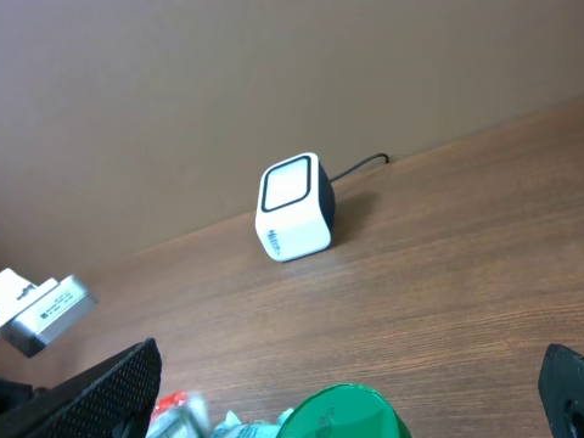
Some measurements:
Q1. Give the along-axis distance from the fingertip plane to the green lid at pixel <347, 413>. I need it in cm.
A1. The green lid at pixel <347, 413> is 6.0 cm ahead.

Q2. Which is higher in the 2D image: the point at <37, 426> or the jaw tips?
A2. The jaw tips are higher in the 2D image.

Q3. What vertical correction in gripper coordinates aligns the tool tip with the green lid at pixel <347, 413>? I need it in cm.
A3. The TCP, moving up or down in the end effector's frame to center on the green lid at pixel <347, 413>, needs to go 9.1 cm down.

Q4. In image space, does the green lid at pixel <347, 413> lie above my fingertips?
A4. No.

